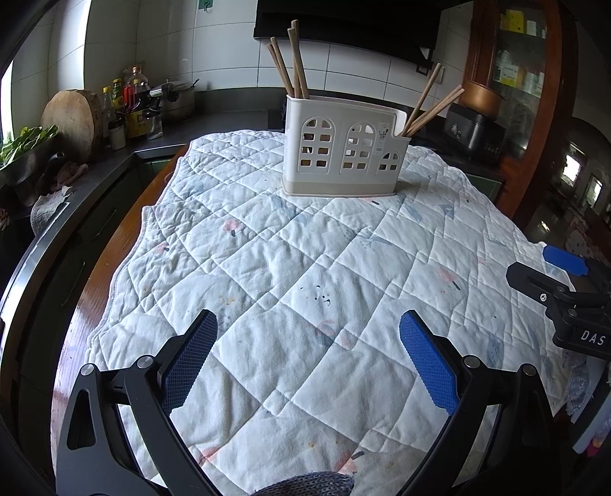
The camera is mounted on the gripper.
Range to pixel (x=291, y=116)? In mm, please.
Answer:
270 mm
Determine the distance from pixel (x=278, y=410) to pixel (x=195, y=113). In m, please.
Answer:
1.190 m
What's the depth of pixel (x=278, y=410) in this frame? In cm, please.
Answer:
13.6 cm
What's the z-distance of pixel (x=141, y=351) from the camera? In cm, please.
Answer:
14.5 cm
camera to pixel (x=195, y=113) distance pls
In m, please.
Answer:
0.901 m
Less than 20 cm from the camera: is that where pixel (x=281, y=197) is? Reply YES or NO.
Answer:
NO
